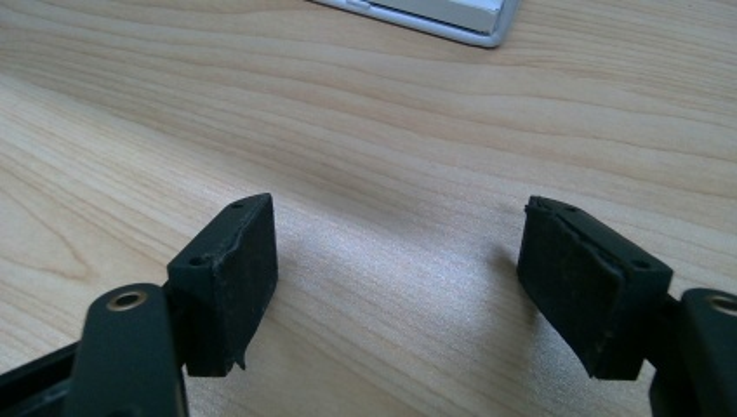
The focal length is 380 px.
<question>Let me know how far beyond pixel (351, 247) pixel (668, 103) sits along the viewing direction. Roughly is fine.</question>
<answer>3 cm</answer>
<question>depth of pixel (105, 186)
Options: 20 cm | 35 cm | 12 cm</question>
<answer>12 cm</answer>
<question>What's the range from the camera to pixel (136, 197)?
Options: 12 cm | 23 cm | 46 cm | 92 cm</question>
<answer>12 cm</answer>
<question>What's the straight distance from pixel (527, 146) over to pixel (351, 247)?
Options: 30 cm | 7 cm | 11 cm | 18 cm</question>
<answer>7 cm</answer>
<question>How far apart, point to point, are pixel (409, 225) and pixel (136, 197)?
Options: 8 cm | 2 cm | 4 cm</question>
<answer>8 cm</answer>
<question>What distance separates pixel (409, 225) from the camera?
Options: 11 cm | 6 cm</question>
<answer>11 cm</answer>
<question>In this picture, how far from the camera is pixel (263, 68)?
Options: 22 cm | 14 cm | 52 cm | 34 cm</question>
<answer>14 cm</answer>
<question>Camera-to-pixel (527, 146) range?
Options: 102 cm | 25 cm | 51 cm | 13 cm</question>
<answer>13 cm</answer>
